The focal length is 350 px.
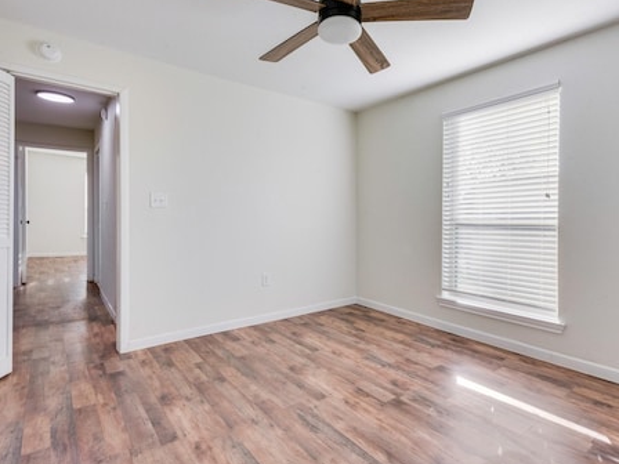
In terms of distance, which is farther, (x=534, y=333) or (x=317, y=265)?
(x=317, y=265)

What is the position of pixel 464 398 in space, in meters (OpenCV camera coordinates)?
(0.95, 1.01, 2.15)

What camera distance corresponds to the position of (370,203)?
13.8ft

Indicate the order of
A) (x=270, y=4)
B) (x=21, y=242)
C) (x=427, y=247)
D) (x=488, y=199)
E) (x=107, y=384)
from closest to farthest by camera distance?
(x=270, y=4) → (x=107, y=384) → (x=488, y=199) → (x=427, y=247) → (x=21, y=242)

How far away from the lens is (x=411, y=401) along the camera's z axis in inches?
84.4

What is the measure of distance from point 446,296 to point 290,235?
173 centimetres

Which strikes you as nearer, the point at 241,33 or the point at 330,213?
the point at 241,33

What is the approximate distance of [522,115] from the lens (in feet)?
8.92

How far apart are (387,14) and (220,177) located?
219 centimetres

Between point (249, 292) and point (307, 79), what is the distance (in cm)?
217

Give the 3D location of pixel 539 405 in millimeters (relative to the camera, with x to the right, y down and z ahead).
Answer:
(1355, 1011, 2046)

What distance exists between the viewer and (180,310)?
128 inches

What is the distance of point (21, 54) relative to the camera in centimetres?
250

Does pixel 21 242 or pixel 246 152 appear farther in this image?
pixel 21 242

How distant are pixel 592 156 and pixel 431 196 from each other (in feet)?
4.51

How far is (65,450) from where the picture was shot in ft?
5.89

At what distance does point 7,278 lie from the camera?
2580 millimetres

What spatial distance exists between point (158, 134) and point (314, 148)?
167 cm

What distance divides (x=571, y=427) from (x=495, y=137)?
215cm

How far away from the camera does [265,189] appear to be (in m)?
3.73

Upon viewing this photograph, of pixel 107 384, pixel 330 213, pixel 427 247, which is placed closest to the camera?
pixel 107 384

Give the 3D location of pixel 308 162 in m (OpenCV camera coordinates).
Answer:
(0.01, -0.81, 4.02)

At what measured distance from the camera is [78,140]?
5.69 metres
